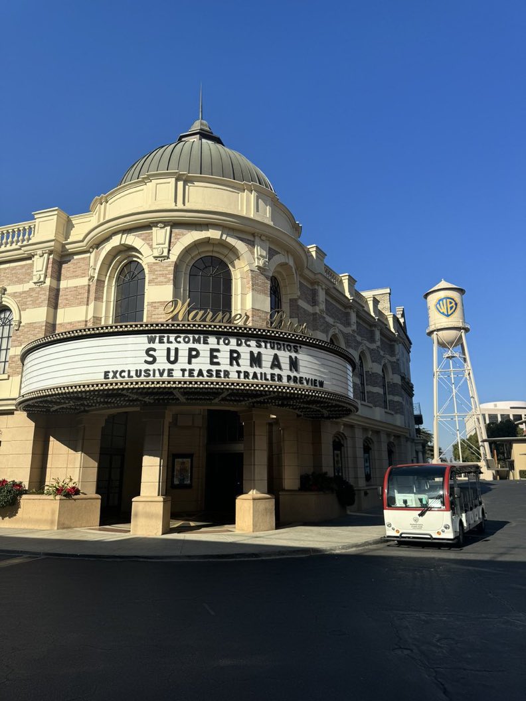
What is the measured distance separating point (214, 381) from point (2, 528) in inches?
410

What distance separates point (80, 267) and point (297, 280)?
924 cm

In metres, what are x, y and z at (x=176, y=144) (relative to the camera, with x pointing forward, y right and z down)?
(21.92, -3.99, -9.50)

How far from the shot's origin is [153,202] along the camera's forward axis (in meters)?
17.6

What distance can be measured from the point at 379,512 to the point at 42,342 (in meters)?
18.5

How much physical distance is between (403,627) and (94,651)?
4.13 metres

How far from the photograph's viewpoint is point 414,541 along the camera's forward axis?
14.7m

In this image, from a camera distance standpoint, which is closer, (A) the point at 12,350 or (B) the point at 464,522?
(B) the point at 464,522

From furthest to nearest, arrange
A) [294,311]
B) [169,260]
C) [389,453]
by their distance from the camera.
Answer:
[389,453], [294,311], [169,260]

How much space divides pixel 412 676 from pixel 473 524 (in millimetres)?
12718

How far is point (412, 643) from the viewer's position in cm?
605

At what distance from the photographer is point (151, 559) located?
480 inches

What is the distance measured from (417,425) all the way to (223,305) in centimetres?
4847

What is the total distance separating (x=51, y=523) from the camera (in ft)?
55.6

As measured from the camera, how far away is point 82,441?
18078mm

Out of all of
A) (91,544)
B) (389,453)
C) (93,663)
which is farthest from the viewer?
(389,453)

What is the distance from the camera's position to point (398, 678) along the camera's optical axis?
5.04m

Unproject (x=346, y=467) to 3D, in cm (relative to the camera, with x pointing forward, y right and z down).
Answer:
(2516, 441, 620)

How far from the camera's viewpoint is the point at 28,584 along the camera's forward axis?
9375 millimetres

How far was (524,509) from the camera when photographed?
83.6 feet

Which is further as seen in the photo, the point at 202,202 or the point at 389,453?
the point at 389,453

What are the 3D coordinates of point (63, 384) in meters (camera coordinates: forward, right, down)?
(14.55, -6.10, 1.05)

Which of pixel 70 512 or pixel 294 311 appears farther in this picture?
pixel 294 311
